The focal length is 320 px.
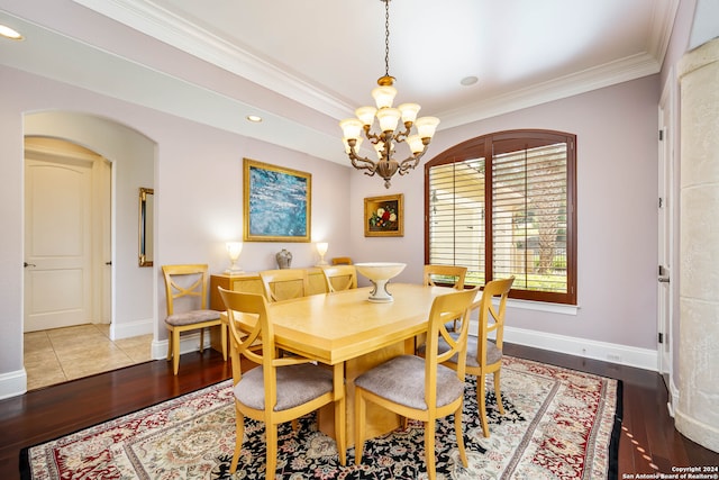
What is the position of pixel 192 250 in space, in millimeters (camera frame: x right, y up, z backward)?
(-1876, -114, -3607)

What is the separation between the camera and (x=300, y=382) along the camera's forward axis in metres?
1.66

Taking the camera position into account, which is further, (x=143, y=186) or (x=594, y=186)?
(x=143, y=186)

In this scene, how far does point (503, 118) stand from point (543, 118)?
42 cm

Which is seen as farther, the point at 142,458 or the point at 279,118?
the point at 279,118

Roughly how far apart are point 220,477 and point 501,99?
4.23 meters

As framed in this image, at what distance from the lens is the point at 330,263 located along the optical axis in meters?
5.16

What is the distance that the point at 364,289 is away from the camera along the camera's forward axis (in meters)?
2.95

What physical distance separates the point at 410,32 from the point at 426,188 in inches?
86.7

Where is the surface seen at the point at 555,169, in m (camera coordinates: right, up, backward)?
(2.11, 0.76, -3.46)

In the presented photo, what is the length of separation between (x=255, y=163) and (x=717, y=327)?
440 cm

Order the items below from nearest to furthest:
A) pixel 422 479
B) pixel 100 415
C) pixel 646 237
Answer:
pixel 422 479 < pixel 100 415 < pixel 646 237

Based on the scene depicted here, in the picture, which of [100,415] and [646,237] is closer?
[100,415]

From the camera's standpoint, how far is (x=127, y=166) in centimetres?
421

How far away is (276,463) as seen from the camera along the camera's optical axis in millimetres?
1716

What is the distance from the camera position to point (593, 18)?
2.43m

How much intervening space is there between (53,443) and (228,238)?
2384 mm

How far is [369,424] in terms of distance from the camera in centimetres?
191

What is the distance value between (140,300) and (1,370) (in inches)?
73.7

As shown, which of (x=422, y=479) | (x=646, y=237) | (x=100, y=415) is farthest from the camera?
(x=646, y=237)

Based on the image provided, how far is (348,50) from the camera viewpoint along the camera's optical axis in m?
2.83

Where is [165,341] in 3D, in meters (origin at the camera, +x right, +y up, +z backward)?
(-2.04, -1.06, -3.37)

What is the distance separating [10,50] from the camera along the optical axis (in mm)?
2236
